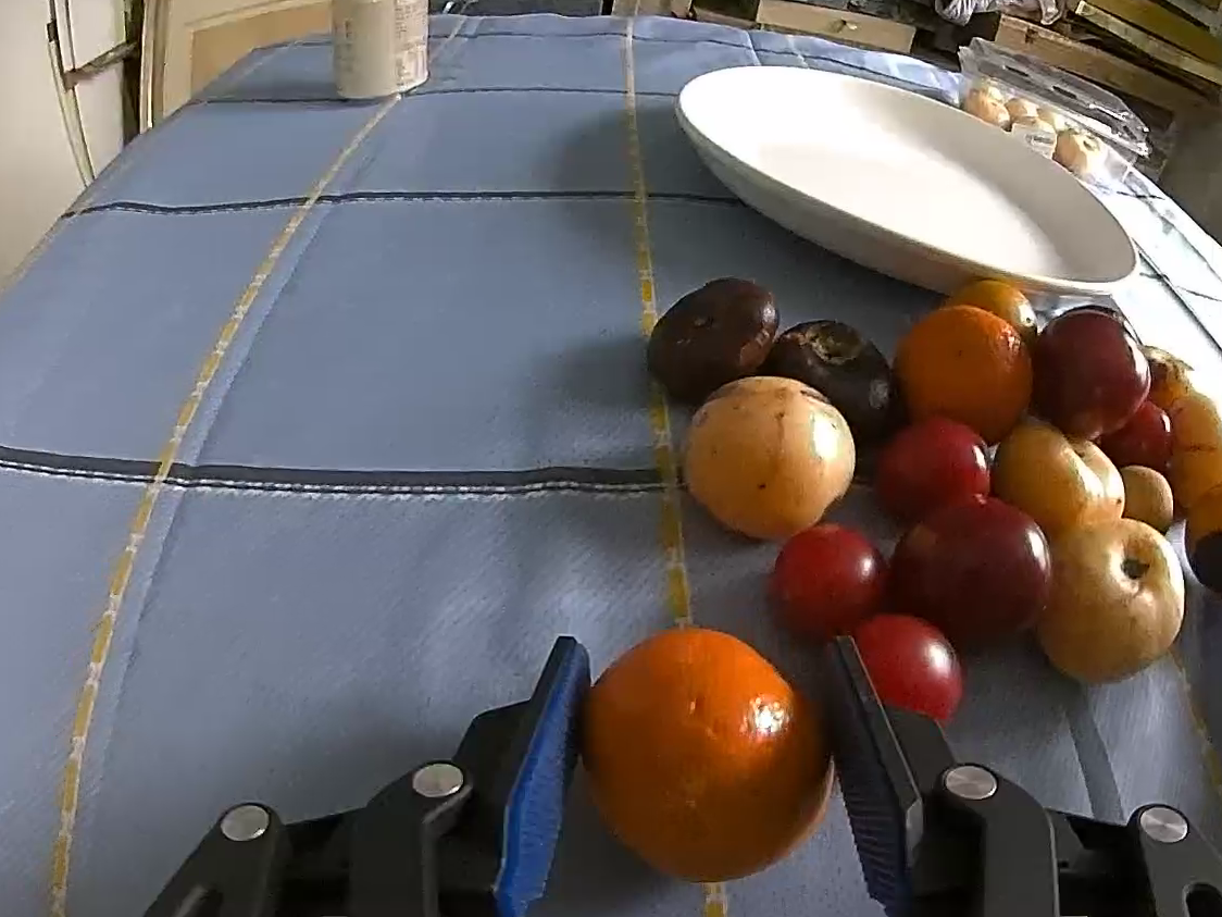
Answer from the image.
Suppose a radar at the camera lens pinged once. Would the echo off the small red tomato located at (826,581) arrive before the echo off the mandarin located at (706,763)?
no

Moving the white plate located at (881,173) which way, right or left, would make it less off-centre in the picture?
left

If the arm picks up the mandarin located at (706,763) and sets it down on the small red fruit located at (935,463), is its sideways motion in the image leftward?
no

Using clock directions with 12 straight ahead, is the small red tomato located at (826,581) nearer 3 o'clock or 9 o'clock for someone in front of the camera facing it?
9 o'clock

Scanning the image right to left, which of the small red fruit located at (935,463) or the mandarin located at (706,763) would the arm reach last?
the mandarin

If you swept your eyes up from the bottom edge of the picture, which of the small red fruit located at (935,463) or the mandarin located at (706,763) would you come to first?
the mandarin

